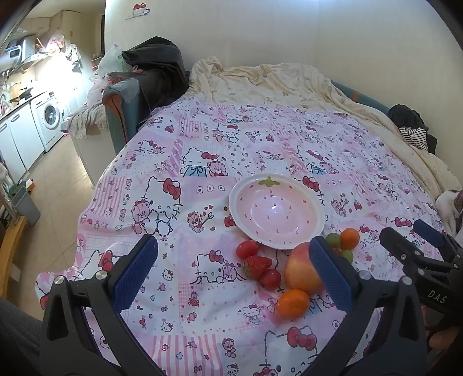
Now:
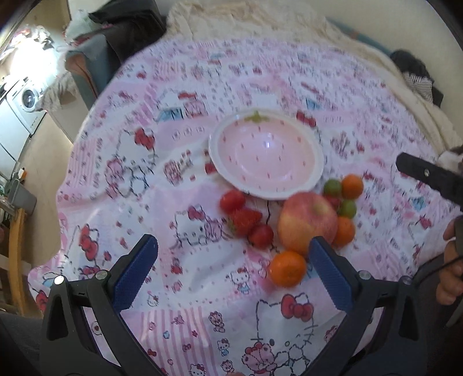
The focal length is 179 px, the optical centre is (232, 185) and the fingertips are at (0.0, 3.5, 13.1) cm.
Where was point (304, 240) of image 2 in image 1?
[308, 280]
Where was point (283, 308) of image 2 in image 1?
[289, 338]
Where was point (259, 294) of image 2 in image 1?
[268, 326]
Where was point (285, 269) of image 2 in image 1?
[291, 303]
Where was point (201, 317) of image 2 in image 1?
[214, 342]
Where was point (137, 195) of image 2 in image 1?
[162, 236]
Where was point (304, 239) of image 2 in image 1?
[308, 280]
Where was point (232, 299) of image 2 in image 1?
[244, 328]
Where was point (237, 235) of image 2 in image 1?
[250, 277]
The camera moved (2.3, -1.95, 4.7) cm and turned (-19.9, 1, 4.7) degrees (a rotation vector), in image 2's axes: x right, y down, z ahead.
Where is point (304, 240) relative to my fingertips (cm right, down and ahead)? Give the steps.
Same point in image 1: (308, 280)
Lens distortion: too large to triangulate
Depth by eye ≈ 18.0 cm
Right of the camera ≈ 8.0 cm
Down from the camera ≈ 6.0 cm
Offset = (right, down, depth) - fingertips = (8.0, 6.0, 18.0) - (0.0, 3.5, 13.1) = (8.0, 2.5, 4.9) cm
Is that point where the fingertips would close? no
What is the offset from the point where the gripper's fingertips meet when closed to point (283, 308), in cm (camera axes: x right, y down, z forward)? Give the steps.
Same point in image 1: (289, 338)
Lens distortion: too large to triangulate
Depth by eye ≈ 16.8 cm
Right of the camera ≈ 6.0 cm
Down from the camera ≈ 14.4 cm
Offset = (right, down, depth) - fingertips = (6.0, 14.4, 16.8) - (0.0, 3.5, 13.1) = (6.0, 10.9, 3.7) cm
Is that point where the fingertips would close? no
